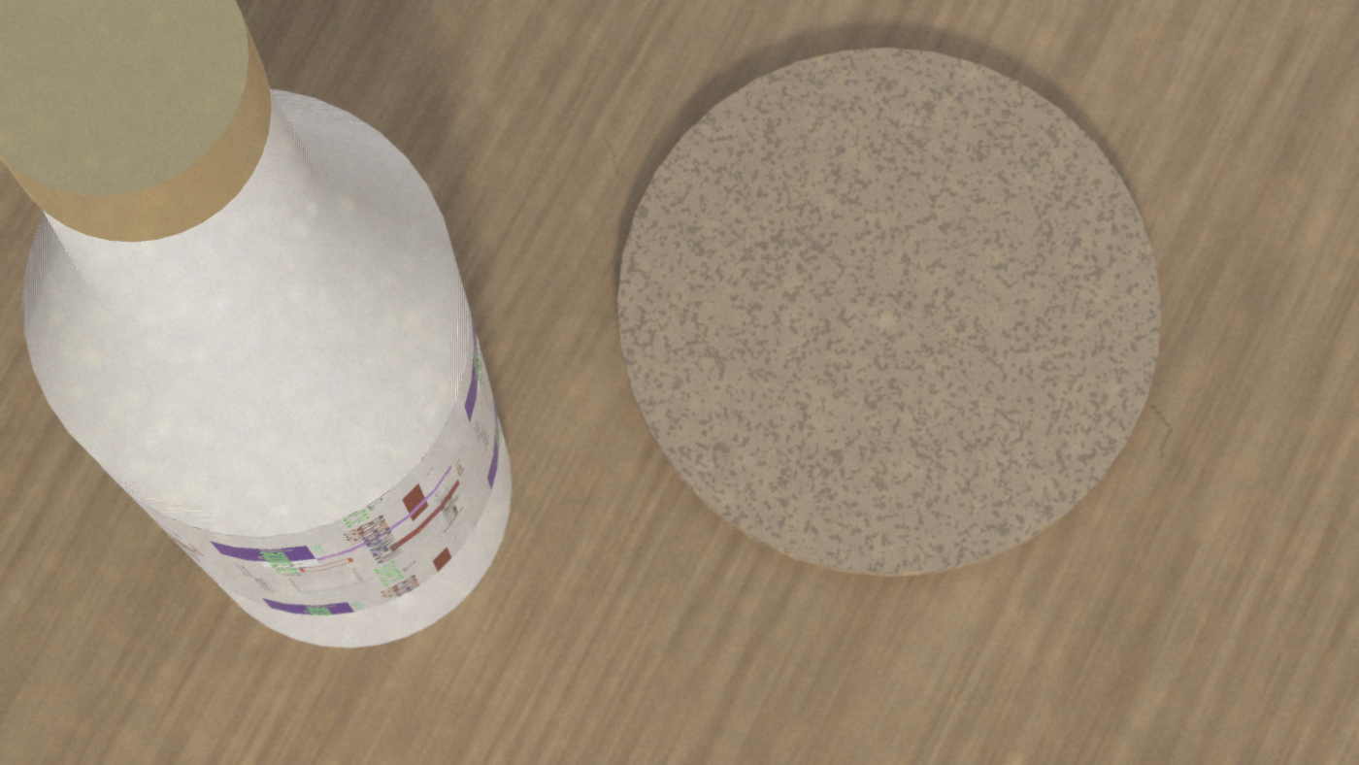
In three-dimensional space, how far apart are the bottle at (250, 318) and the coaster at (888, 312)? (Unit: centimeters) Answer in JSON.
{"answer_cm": 20}
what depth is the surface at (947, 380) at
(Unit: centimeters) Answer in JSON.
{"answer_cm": 52}
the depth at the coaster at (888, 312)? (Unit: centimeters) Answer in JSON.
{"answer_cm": 52}
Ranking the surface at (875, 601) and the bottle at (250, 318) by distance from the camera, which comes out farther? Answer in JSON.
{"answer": "surface at (875, 601)"}
